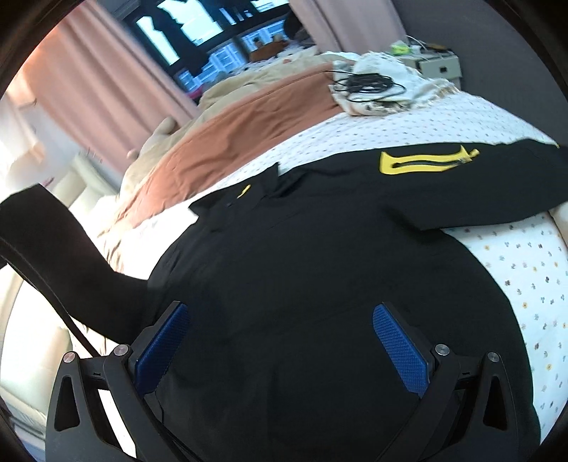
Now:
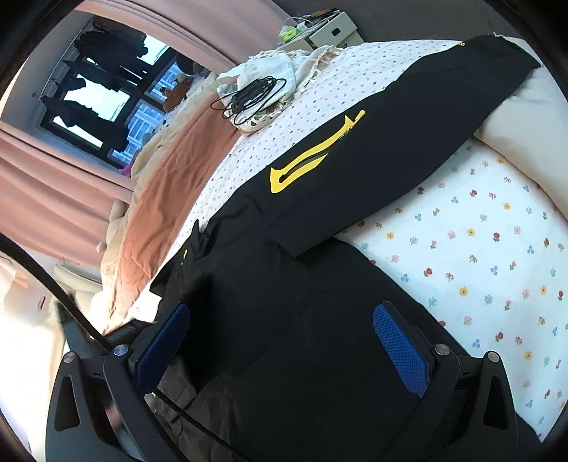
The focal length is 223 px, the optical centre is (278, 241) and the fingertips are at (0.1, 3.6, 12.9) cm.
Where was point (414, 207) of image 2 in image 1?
[504, 236]
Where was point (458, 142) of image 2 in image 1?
[538, 209]
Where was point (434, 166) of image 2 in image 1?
[521, 217]
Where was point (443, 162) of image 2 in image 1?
[527, 217]
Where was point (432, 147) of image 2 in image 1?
[525, 203]
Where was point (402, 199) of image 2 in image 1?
[498, 226]
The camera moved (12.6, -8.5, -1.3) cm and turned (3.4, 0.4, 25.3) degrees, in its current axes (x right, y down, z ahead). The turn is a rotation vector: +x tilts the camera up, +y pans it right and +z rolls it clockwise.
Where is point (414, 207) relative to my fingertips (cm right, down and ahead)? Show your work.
In image 1: (504, 236)
Lens distortion: too large to triangulate
Depth by eye ≈ 18.7 cm
Right of the camera ≈ 13.2 cm
Down from the camera ≈ -3.3 cm
From the fingertips = (right, down, depth) - fingertips = (13.2, -3.3, 18.7) - (0.1, 3.6, 12.9) = (13.1, -6.9, 5.8) cm
Is that point where the fingertips would close? no
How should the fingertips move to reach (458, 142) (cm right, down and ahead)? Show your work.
In image 1: (538, 209)
Lens distortion: too large to triangulate
Depth by eye ≈ 15.3 cm
Right of the camera ≈ 18.2 cm
Down from the camera ≈ -10.0 cm
From the fingertips = (right, down, depth) - fingertips = (18.2, -10.0, 15.3) - (0.1, 3.6, 12.9) = (18.1, -13.6, 2.4) cm
Is that point where the fingertips would close? no
